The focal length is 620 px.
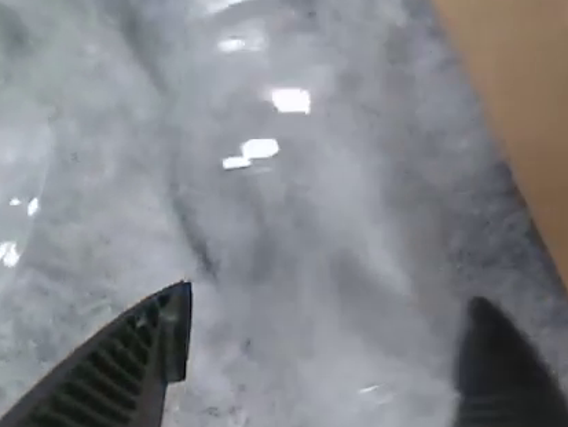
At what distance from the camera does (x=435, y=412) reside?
16.9 centimetres

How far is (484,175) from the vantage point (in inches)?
6.10

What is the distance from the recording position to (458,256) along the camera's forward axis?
0.16 metres

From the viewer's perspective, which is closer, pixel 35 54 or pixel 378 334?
pixel 35 54

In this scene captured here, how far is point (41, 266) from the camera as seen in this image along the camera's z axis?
0.14m

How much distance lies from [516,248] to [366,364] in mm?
49

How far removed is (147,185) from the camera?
14.3 centimetres

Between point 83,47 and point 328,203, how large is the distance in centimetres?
6.6

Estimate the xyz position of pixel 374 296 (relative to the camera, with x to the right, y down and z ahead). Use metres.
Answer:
(0.023, 0.021, 0.159)

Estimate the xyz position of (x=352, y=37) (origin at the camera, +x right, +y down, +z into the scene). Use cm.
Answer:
(1.6, -4.0, 14.2)

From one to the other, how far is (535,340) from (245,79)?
0.338 ft

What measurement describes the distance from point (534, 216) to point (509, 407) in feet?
0.24

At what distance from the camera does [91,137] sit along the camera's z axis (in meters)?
0.14

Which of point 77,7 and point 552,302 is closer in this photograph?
point 77,7

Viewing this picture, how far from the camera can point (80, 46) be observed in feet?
0.43

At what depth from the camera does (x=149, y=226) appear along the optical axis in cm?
14.6
